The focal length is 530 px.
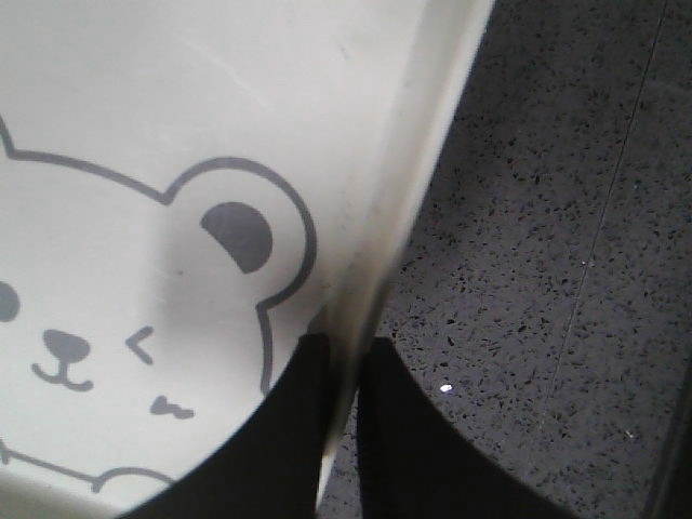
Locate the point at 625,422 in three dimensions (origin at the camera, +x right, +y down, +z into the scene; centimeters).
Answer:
(12.0, 7.9, 23.3)

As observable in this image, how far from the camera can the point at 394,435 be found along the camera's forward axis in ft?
0.258

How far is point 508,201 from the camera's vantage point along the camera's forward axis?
22.0 centimetres

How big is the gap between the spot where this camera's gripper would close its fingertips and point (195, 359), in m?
0.038

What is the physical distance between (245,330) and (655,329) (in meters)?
0.188

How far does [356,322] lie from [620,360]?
0.165m

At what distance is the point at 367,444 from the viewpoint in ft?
0.313

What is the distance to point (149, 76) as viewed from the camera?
113 millimetres

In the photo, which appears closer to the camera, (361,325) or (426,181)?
(361,325)

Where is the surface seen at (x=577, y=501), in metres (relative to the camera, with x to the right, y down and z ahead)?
(0.101, 0.114, 0.235)

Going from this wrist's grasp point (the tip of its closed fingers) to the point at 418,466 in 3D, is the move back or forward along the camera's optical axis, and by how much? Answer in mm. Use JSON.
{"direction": "back", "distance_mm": 50}

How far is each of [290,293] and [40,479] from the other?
9.2 centimetres

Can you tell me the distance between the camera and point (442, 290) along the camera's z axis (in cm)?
22.9

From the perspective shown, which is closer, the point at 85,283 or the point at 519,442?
the point at 85,283

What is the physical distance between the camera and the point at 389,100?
4.56 inches

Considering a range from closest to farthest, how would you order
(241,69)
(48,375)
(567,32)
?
(241,69) < (48,375) < (567,32)

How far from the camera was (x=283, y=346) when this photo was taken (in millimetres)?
128

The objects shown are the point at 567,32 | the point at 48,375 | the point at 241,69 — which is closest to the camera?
the point at 241,69

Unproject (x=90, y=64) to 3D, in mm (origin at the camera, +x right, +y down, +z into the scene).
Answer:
(-53, -36, 113)

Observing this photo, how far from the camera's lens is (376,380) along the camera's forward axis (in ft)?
0.313

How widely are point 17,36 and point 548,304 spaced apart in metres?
0.208

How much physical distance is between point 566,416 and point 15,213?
0.220 meters

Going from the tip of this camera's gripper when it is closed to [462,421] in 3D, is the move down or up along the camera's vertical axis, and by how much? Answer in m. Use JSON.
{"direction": "down", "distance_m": 0.051}

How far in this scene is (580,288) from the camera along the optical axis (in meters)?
0.230

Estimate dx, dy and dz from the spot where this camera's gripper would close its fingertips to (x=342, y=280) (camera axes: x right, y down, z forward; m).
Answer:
(-0.001, -0.021, 0.001)

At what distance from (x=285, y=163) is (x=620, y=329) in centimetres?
18.4
